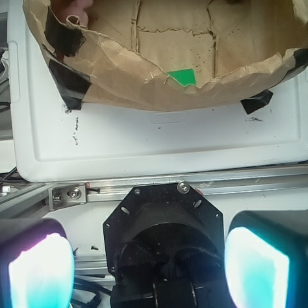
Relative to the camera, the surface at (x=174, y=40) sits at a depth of 11 in.
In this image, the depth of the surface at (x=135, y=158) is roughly 11 in.
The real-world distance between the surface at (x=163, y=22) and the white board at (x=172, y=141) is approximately 6 in.
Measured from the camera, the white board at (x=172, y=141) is 11 in away.
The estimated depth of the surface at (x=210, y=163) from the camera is 11 in.
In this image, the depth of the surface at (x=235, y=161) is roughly 11 in.
